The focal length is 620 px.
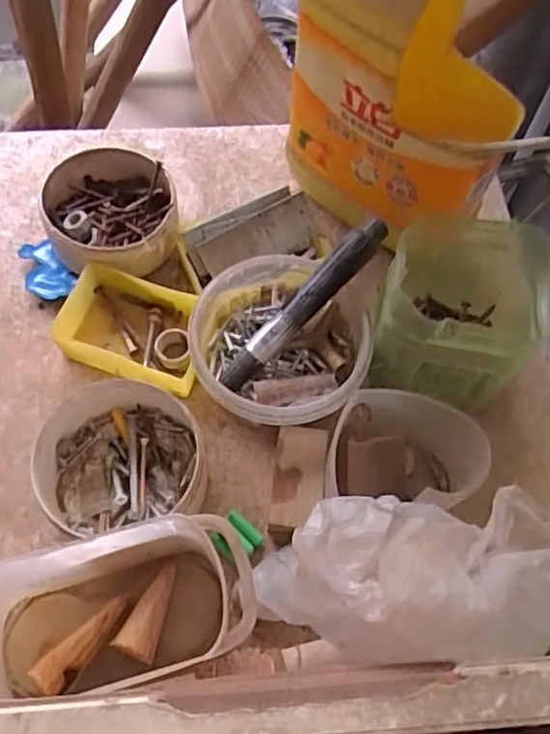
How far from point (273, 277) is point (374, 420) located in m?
0.122

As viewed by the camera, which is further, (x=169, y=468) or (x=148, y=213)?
(x=148, y=213)

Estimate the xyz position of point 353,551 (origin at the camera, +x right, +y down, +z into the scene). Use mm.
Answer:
(36, 85, 285)

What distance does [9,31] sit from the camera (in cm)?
170.9

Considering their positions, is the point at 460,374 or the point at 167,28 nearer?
the point at 460,374

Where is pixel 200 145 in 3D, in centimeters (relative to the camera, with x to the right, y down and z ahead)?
(-6.1, -18.2, 50.3)

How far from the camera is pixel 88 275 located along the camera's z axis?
42.9 cm

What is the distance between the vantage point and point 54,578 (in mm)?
338

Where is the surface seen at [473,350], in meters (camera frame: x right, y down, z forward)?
(0.105, -0.009, 0.328)

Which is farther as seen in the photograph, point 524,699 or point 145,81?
point 145,81

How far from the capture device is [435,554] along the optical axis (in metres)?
0.228

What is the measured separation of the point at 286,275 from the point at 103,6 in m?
0.917

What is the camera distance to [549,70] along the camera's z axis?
63.5 cm

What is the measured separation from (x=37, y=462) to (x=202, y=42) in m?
0.771

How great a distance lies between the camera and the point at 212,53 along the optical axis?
0.886 metres

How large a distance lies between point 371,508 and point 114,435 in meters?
0.178

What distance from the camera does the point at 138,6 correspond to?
852 mm

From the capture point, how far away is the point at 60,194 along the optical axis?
446mm

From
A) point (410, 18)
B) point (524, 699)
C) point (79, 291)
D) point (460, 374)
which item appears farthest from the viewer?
point (79, 291)

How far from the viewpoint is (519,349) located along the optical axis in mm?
324

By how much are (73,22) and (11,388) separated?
2.688 feet

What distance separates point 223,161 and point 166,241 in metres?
0.107

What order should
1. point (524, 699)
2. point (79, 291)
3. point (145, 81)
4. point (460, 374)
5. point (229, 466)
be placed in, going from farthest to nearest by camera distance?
point (145, 81)
point (79, 291)
point (229, 466)
point (460, 374)
point (524, 699)
